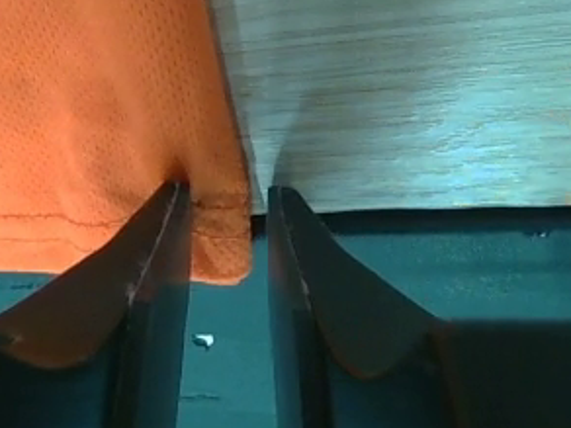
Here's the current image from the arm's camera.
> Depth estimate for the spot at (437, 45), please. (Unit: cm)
About 11.8 cm.
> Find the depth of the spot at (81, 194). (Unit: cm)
About 15.2 cm.
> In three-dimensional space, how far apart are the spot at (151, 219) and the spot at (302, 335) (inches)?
About 1.8 in.
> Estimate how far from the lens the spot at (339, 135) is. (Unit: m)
About 0.135 m.
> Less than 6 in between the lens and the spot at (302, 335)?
Yep.
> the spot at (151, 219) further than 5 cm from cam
Yep.
